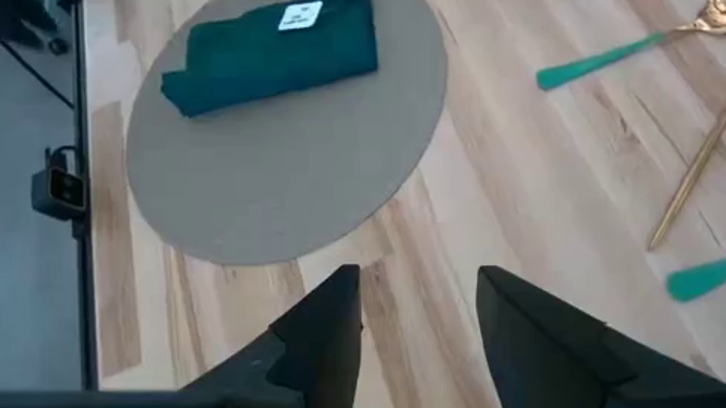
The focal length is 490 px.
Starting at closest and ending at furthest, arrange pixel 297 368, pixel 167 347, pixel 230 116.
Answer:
pixel 297 368 < pixel 167 347 < pixel 230 116

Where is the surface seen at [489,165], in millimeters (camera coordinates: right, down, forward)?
(112, -34, 425)

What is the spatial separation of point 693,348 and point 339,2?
456mm

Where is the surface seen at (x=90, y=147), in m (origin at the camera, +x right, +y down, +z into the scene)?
(-0.330, -0.068, 0.595)

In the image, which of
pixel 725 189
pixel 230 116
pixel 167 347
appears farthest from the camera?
pixel 230 116

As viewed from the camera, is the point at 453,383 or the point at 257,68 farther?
the point at 257,68

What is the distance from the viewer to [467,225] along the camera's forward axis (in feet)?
1.352

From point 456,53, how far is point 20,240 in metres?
1.876

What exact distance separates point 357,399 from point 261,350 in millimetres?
350

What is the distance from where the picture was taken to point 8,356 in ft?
5.244

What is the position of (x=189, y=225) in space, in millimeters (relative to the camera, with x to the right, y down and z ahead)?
(-178, 22, 504)

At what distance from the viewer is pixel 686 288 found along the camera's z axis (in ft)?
1.124

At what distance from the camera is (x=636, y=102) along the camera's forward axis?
40.3cm

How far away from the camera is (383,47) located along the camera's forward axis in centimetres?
50.9

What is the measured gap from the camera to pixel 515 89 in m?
0.444

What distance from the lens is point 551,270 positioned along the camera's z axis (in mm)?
377

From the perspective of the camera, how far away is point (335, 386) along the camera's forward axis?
0.238 feet

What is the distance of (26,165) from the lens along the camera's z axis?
1.914m

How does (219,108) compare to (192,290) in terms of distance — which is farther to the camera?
(219,108)

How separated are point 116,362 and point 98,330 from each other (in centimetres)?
4.3

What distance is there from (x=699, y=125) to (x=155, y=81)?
57.6 cm

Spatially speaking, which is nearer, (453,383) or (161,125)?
(453,383)

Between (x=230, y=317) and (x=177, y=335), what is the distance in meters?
0.057
